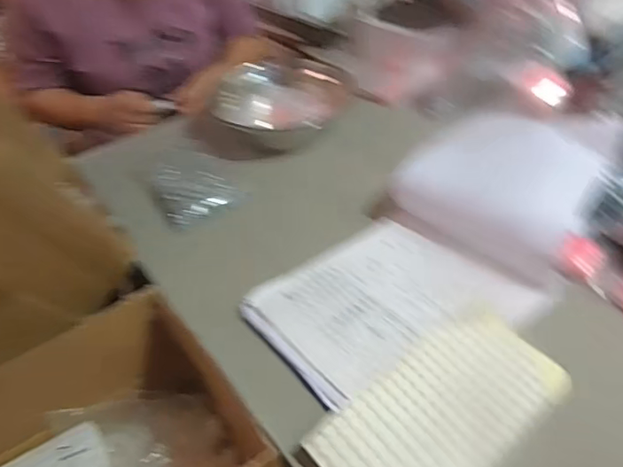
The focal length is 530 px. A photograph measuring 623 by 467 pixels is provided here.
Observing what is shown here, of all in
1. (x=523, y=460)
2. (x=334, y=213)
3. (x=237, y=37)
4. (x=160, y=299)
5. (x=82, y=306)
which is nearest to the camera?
(x=523, y=460)

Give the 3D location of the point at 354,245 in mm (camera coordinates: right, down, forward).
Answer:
(55, 16, 674)

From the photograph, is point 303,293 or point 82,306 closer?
point 303,293

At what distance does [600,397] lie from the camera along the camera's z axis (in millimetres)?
503

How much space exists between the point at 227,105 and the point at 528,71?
1.580ft

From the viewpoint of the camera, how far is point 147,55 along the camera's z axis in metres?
0.974

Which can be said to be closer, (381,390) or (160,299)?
(381,390)

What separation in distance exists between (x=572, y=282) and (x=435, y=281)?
0.149 m

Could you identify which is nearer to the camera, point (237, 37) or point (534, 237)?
point (534, 237)

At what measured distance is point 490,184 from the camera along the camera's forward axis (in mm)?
668

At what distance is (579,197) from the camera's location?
64.4 centimetres

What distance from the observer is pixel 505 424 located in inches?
19.06

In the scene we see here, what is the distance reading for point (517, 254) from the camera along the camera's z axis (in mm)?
628

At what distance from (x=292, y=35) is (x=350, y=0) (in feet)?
0.669

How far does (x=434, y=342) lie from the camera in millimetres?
539

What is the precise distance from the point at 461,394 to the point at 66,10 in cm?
95.9

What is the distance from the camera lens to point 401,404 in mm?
487

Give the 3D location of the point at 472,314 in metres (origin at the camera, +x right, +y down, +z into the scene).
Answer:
(0.171, 0.085, 0.568)

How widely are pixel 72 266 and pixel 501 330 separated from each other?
1.647ft

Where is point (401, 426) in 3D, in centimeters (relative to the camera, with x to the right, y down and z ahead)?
(8.0, 17.2, 47.5)

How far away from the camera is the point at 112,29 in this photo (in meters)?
1.002

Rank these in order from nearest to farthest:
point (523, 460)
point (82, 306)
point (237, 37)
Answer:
point (523, 460) < point (82, 306) < point (237, 37)

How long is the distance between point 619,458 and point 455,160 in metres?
0.368
